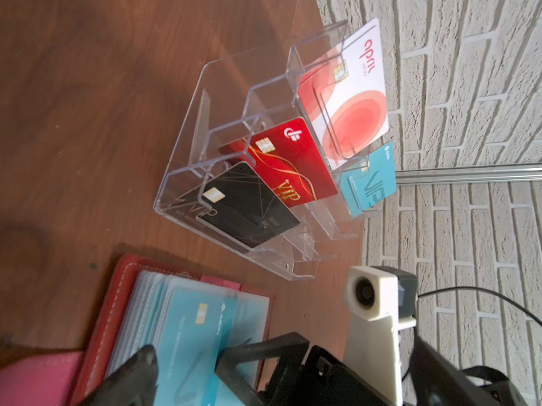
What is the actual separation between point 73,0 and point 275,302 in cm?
25.4

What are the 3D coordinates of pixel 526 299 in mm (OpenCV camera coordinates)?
(622, 218, 583)

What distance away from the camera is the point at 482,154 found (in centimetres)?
66.3

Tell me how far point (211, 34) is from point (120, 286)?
16.6cm

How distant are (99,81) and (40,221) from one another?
0.06 m

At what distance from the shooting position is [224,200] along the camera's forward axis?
15.6 centimetres

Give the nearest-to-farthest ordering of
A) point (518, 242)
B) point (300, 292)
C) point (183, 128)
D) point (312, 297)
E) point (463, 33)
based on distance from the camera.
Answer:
point (183, 128), point (300, 292), point (312, 297), point (463, 33), point (518, 242)

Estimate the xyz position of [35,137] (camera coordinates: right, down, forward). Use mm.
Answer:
(-89, -23, 104)

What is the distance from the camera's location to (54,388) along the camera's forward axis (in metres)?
0.11

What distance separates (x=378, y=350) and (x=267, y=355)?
0.08 meters

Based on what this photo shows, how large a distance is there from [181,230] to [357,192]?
174 mm

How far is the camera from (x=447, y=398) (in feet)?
0.23

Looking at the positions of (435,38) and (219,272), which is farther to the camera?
(435,38)

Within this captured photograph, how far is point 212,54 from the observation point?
7.47 inches

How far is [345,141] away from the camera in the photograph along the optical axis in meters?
0.20

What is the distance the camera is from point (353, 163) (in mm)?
218

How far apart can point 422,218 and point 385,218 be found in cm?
10.3

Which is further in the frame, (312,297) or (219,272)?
(312,297)

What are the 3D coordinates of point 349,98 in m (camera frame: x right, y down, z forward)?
(0.052, -0.065, 0.169)

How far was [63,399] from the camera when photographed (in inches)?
4.26

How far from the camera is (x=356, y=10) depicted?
407 mm

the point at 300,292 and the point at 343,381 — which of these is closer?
the point at 343,381

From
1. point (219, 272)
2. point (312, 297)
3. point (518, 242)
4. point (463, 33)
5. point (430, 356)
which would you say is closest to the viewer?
point (430, 356)
